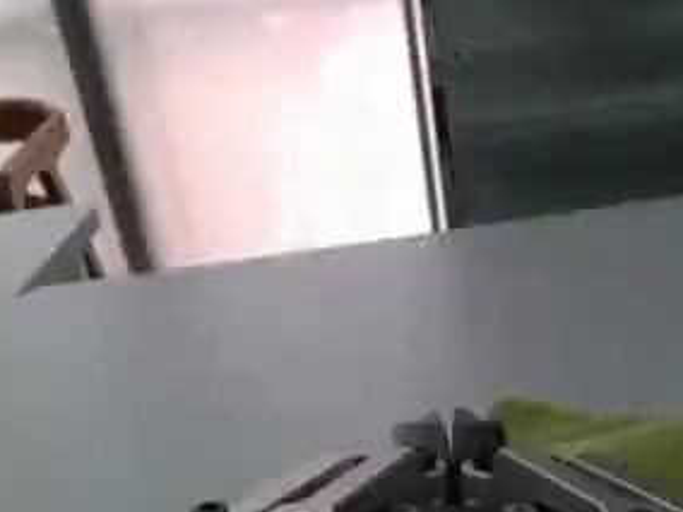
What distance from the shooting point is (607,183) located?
1.468 meters

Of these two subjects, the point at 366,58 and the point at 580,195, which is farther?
the point at 366,58

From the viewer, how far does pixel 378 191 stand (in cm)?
174.7

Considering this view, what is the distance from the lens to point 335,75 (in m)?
1.651

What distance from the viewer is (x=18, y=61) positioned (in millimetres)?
1720

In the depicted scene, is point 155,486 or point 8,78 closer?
point 155,486

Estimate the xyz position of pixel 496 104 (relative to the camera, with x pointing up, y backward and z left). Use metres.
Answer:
(0.221, -1.140, -0.227)

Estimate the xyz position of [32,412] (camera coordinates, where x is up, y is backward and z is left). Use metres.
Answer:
(-0.088, -0.461, 0.173)

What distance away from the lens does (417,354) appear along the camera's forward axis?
1.453 ft

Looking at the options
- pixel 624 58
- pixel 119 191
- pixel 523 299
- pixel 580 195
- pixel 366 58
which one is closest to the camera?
pixel 523 299

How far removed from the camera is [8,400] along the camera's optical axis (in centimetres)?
48.1

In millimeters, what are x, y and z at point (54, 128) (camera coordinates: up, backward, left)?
(236, -1497, 526)

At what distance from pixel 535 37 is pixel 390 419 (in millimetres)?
1161

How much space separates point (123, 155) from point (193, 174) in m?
0.154

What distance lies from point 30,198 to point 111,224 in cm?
33.5

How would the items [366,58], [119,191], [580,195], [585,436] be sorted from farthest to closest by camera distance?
[119,191], [366,58], [580,195], [585,436]

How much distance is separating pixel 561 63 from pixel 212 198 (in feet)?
2.773

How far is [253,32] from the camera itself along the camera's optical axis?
1.634 m

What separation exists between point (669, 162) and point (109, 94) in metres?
1.153

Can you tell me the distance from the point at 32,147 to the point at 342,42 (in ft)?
2.065

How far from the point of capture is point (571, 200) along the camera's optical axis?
4.869ft

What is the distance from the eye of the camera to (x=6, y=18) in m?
1.684

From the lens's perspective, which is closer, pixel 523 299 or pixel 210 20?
pixel 523 299
